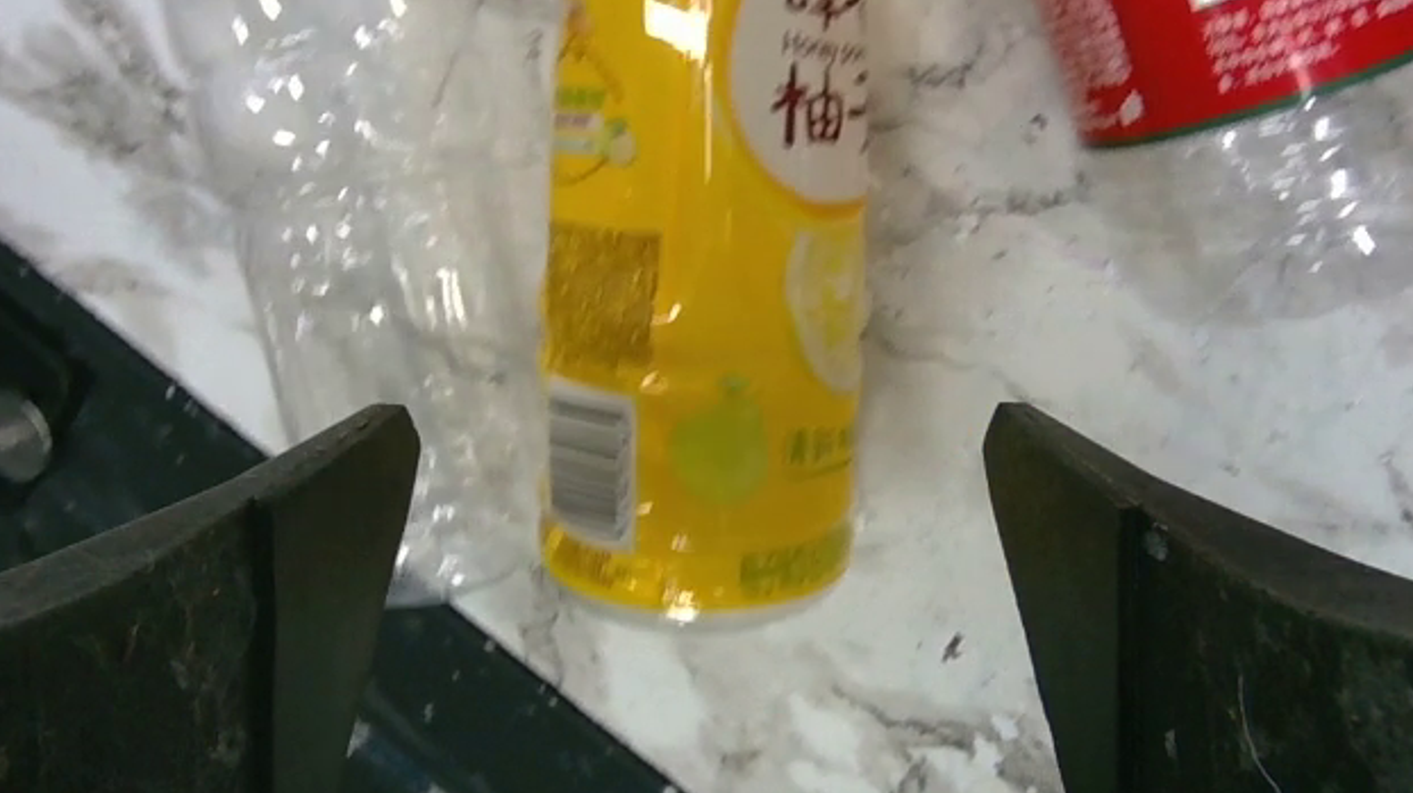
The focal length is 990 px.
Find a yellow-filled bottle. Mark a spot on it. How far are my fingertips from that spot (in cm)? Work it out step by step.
Where the fingertips would meet: at (693, 424), depth ≈ 14.9 cm
Yellow-filled bottle: at (707, 130), depth ≈ 17.0 cm
Forward = object depth - fingertip depth = 17.0 - 14.9 = 2.1 cm
Right of the fingertips ≈ 0.1 cm
Down from the fingertips ≈ -4.8 cm
Straight-line distance = sqrt(forward^2 + right^2 + down^2) = sqrt(2.1^2 + 0.1^2 + (-4.8)^2) = 5.2 cm
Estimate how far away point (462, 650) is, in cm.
29.6
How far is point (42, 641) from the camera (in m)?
0.070
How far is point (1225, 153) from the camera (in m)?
0.153
